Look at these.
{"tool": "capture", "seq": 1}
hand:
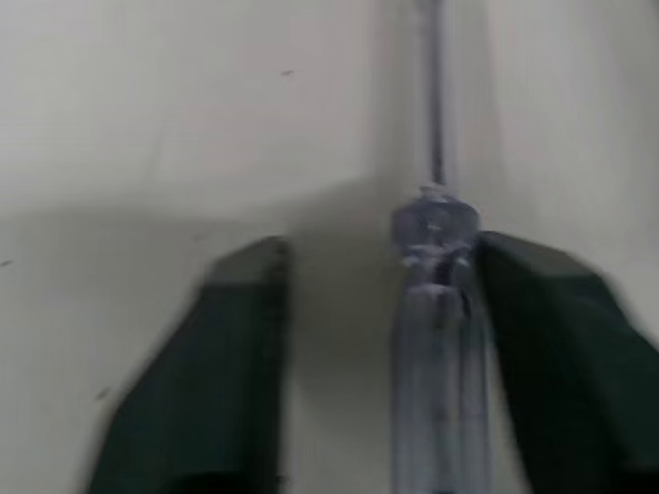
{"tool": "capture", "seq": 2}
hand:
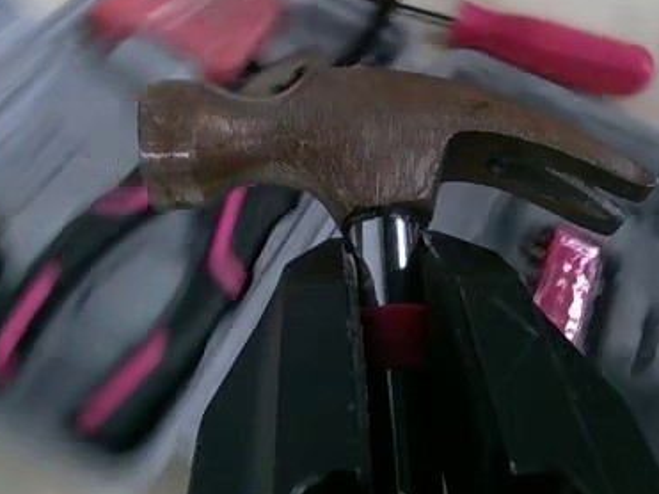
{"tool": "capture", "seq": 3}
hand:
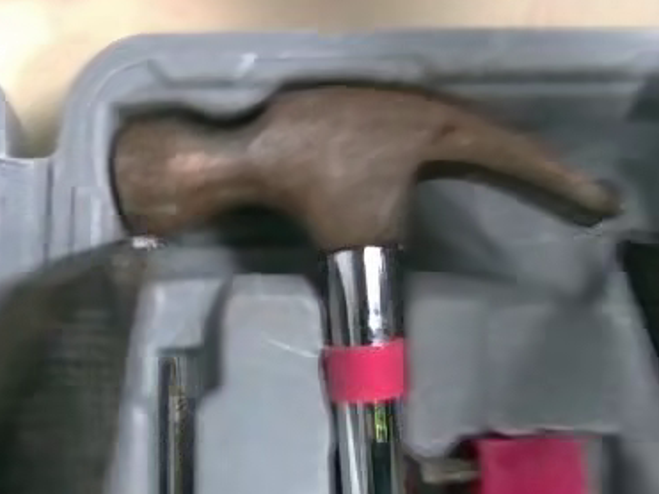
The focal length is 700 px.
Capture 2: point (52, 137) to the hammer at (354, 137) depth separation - 0.122 meters
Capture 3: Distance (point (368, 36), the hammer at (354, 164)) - 0.022 meters
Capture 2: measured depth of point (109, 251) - 0.203 meters
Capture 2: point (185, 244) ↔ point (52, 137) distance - 0.060 meters
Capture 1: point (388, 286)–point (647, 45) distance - 0.060 meters
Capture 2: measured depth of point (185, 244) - 0.209 meters
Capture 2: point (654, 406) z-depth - 0.206 meters
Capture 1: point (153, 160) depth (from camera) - 0.114 meters
